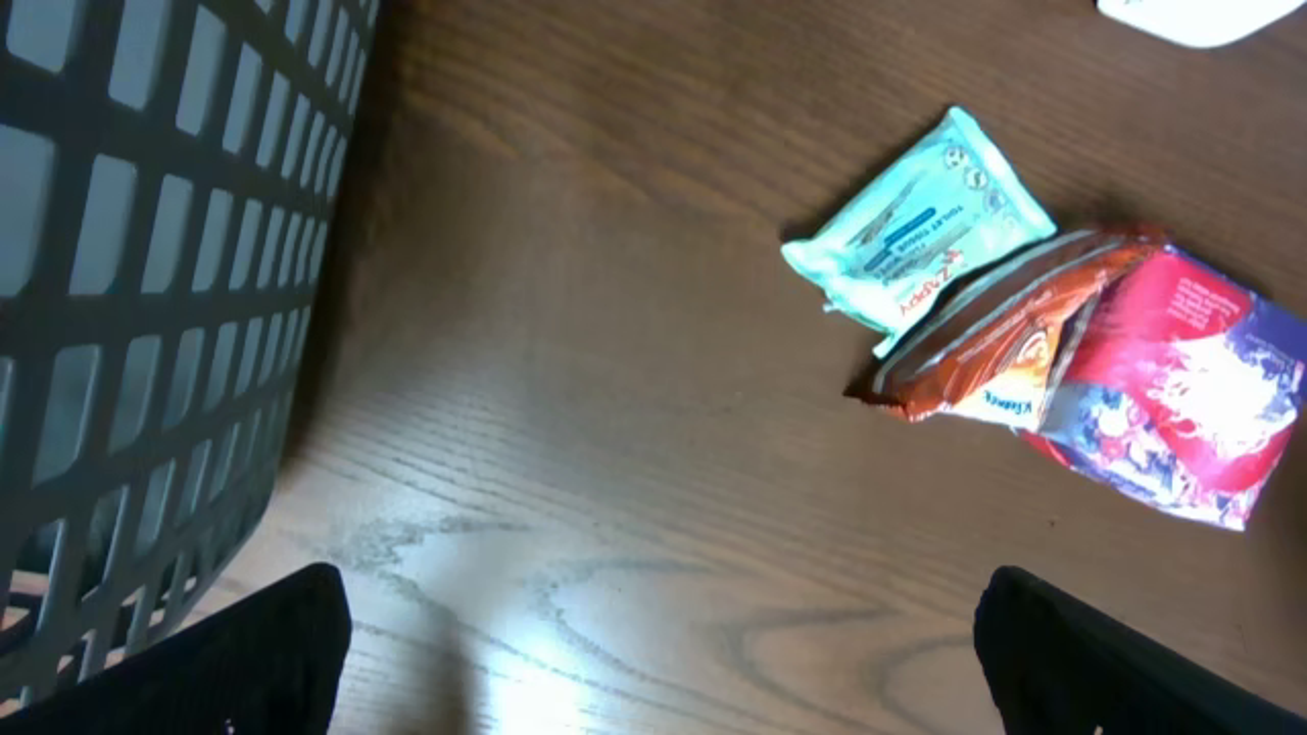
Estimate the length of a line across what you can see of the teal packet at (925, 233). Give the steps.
True size ≈ 12.6 cm
Endpoints: (832, 310), (1009, 165)
Apparent size = √((1009 − 832)² + (310 − 165)²) = 229 px
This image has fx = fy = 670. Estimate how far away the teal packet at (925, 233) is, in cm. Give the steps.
Depth = focal length × true size / apparent size = 670 × 12.6 / 229 = 36.9 cm
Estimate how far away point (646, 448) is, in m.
0.360
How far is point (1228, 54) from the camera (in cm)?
38.8
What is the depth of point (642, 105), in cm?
33.7
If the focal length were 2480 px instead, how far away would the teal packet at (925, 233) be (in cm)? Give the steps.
Depth = focal length × true size / apparent size = 2480 × 12.6 / 229 = 136.5 cm
